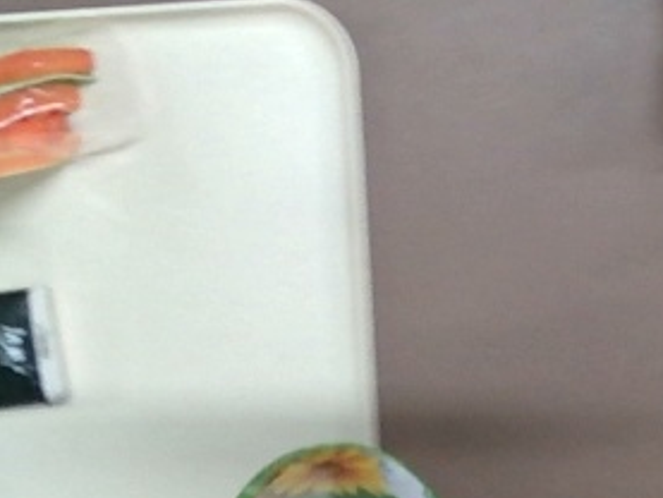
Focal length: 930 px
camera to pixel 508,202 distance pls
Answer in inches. Approx. 16.9 inches
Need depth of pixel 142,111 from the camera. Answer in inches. Approx. 17.3 inches
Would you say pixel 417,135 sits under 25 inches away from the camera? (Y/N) Y
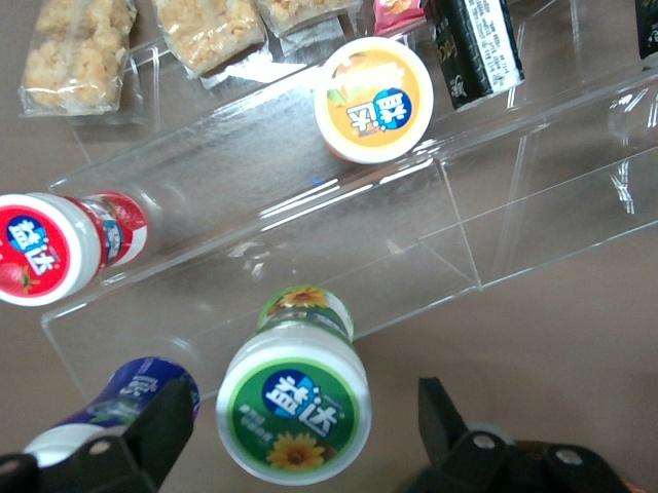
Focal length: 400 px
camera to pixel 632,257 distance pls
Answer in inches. Approx. 14.4 inches
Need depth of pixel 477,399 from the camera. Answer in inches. Approx. 15.3 inches
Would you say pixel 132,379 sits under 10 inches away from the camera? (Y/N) Y
